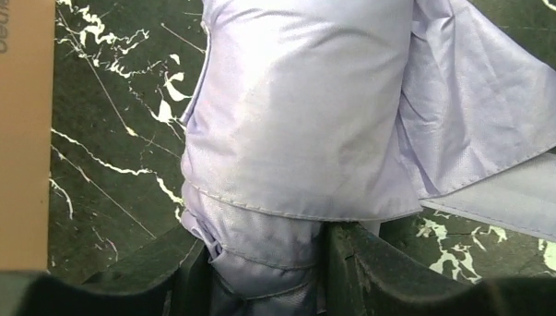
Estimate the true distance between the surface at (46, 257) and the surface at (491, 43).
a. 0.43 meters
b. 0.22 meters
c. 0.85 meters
b
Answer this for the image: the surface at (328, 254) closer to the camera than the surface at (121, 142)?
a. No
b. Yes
b
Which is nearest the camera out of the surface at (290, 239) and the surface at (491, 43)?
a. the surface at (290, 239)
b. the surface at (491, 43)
a
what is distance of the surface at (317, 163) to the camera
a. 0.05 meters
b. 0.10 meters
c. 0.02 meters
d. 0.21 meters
b
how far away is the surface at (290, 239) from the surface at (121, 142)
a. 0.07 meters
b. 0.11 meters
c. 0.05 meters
b
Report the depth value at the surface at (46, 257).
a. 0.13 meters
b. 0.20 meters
b
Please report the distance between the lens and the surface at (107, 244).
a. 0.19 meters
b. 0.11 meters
a
